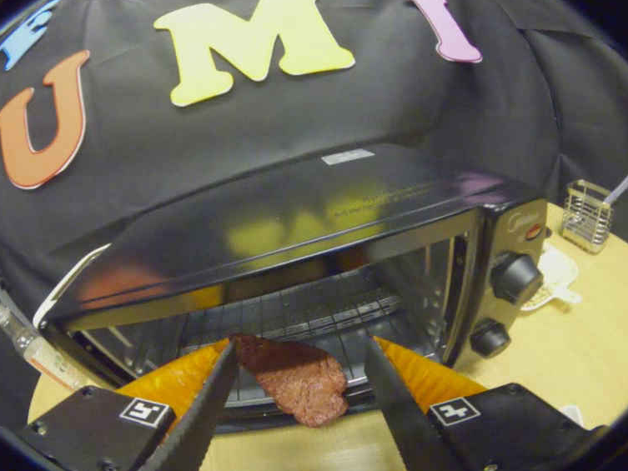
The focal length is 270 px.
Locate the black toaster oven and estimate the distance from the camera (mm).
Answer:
(305,219), 139 mm

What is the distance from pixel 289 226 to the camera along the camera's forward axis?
13.6cm

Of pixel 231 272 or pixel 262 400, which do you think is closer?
pixel 231 272

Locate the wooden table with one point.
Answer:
(597, 344)

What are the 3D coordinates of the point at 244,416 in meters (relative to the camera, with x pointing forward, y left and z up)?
(0.169, 0.056, -0.174)

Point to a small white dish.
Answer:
[554, 274]

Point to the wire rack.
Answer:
(305, 315)

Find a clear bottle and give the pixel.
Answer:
[29, 344]

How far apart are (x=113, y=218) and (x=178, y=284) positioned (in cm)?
43.9

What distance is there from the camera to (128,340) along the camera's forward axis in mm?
161

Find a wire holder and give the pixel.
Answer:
(586, 216)

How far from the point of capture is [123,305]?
0.332 feet

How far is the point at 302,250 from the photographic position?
0.109 metres

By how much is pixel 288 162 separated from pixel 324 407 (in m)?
0.423

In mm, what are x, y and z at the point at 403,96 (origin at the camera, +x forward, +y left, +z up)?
(452, -183, 324)

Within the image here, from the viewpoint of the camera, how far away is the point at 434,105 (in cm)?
46.9

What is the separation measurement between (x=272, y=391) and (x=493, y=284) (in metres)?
0.168

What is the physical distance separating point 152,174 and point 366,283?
1.341ft

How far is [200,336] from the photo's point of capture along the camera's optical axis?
24.4 centimetres

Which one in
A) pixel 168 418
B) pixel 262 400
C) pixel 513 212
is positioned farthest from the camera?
pixel 262 400

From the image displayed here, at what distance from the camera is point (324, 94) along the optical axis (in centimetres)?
43.0

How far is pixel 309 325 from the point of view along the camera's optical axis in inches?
9.99

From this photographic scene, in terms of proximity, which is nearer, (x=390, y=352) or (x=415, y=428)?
(x=415, y=428)
